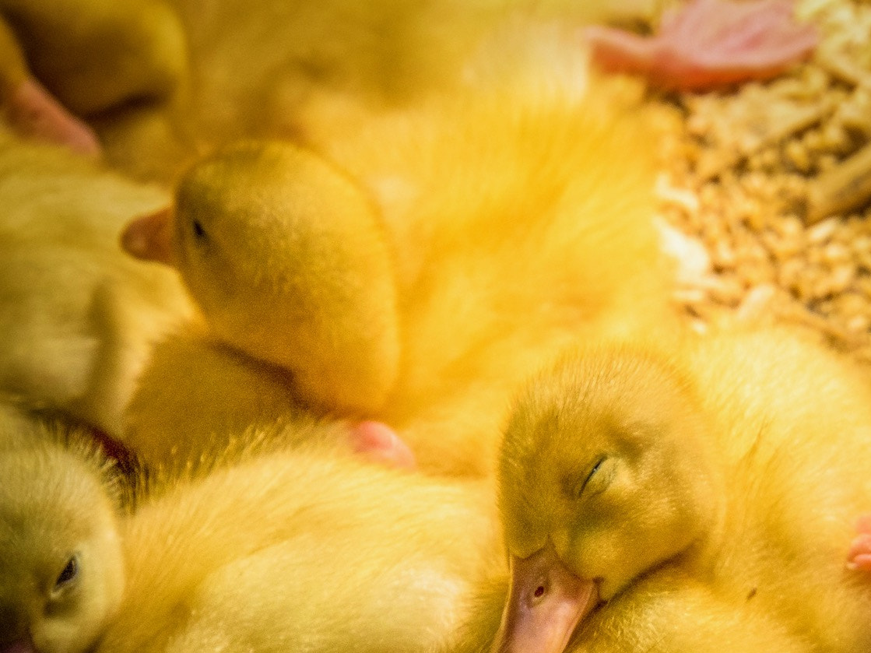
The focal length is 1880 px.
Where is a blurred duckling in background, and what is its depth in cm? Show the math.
Pixel: (423, 257)
Opposite edges: (135, 253), (654, 233)
Span in the image = √((654 - 135)² + (253 - 233)²) = 519 px
Real span ≈ 8.0 cm
Distance from the camera = focal length · real span / span in the image = 1880 · 8.0 / 519 = 29.0 cm
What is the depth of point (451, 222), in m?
0.29
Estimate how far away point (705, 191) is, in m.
0.34
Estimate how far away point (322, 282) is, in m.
0.27
